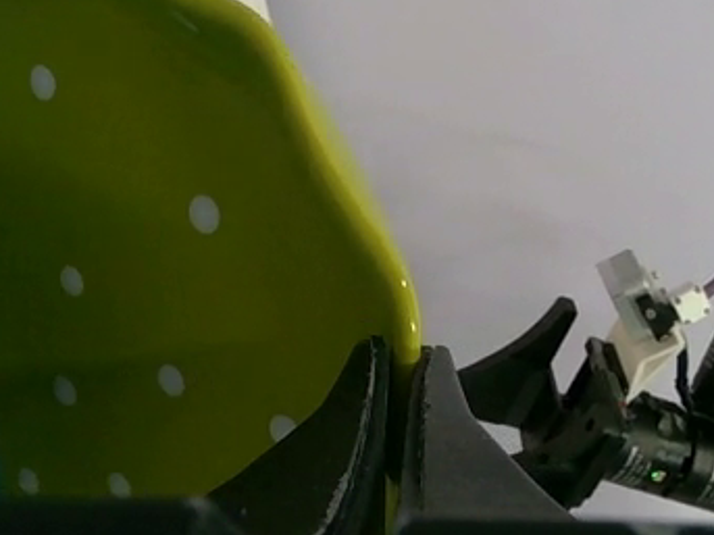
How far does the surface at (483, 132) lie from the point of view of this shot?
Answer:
76.8cm
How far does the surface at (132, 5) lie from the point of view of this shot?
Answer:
16.3cm
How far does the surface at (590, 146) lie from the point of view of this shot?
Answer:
74.4cm
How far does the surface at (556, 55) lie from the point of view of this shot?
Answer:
73.2cm
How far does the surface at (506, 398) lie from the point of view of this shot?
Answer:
54.5cm
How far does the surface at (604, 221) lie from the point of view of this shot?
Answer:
75.7cm
